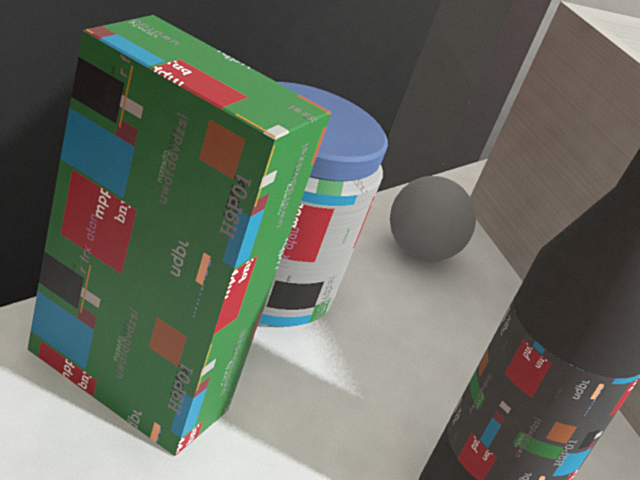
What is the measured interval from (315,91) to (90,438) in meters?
0.224

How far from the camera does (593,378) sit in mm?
353

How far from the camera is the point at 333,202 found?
1.494 feet

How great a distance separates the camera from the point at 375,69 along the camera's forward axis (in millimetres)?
1220

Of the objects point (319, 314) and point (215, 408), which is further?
point (319, 314)

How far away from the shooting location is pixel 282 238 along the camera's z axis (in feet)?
1.241

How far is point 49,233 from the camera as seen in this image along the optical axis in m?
0.395

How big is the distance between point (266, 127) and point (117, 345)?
135 mm

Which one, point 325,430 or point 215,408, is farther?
point 325,430

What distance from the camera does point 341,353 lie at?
503 mm

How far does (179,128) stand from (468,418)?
17.8cm

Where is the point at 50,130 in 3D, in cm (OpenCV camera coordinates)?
(-25.9, -10.5, 86.4)

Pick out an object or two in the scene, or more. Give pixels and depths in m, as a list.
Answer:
- ball (432, 218): 0.576 m

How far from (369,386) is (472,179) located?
306 millimetres

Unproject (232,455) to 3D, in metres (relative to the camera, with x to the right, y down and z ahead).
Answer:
(-0.041, 0.100, 0.416)

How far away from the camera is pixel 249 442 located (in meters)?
0.426

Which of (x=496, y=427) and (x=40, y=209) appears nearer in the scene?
(x=496, y=427)

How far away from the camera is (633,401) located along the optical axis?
0.530 meters
